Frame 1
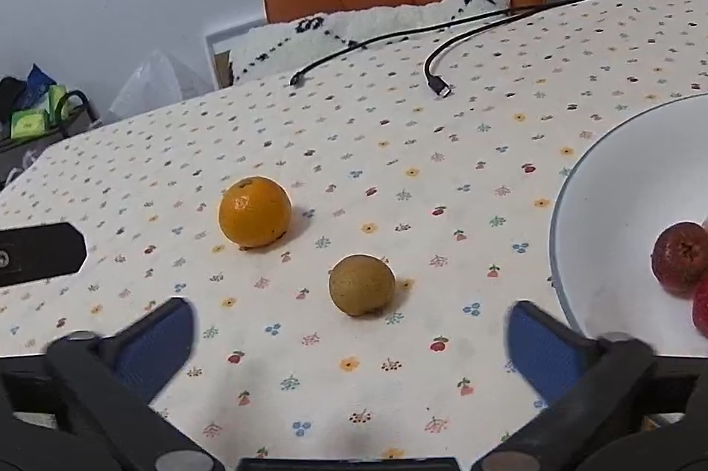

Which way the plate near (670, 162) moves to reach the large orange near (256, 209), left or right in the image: left.
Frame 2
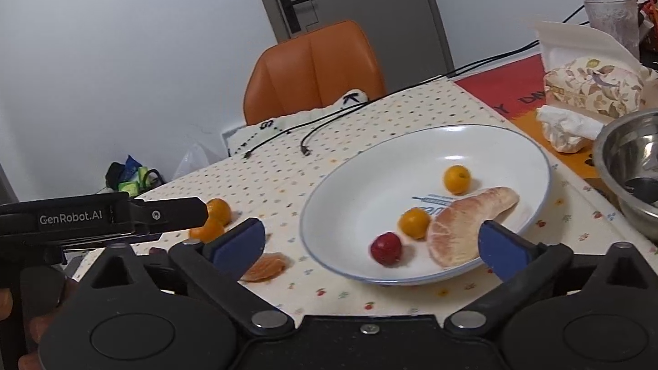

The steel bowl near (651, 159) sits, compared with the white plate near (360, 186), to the right in the photo.
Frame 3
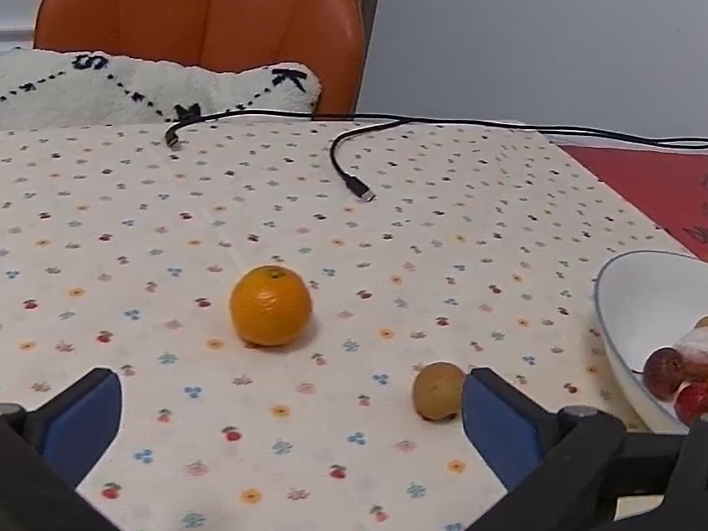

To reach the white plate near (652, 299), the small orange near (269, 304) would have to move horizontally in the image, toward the right.
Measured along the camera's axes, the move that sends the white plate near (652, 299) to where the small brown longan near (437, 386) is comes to 165 millimeters to the left, 25 millimeters down and 87 millimeters back.
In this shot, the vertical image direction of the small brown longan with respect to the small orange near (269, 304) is down.
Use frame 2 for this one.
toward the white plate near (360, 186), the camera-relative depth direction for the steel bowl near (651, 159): farther
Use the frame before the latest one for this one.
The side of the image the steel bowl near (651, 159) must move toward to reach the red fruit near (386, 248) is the left.
